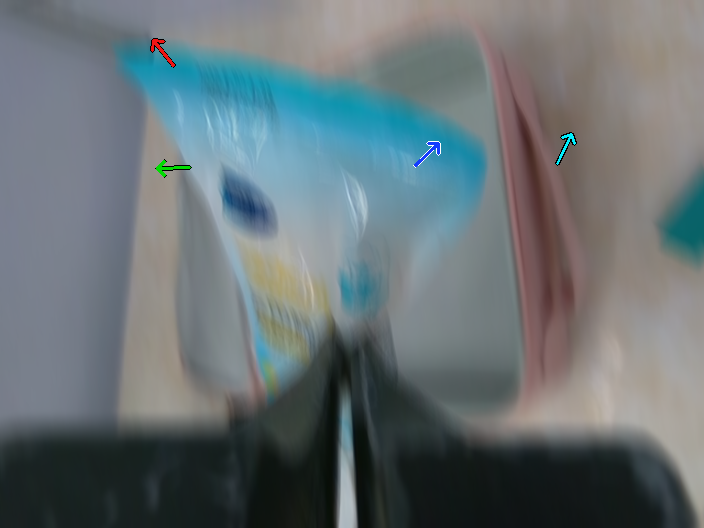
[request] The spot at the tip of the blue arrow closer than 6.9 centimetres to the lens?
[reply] no
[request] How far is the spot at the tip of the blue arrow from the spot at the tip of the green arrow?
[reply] 60.3 centimetres
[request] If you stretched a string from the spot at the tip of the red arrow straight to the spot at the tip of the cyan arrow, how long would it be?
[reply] 58.1 centimetres
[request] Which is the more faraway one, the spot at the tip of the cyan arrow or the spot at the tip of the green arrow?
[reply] the spot at the tip of the green arrow
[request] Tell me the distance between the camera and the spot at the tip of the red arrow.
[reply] 65.6 centimetres
